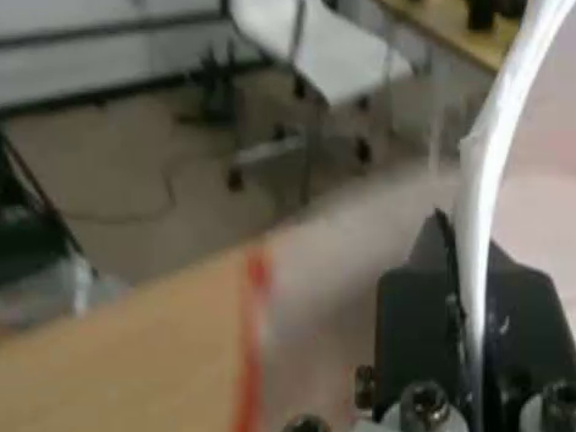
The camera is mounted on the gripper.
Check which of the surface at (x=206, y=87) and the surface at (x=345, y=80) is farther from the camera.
The surface at (x=206, y=87)
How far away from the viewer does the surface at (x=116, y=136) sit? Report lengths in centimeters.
About 273 cm
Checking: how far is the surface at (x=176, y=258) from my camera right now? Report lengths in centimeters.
About 214 cm
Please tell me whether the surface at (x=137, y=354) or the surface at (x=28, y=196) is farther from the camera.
The surface at (x=28, y=196)
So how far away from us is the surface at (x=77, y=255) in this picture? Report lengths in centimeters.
About 192 cm
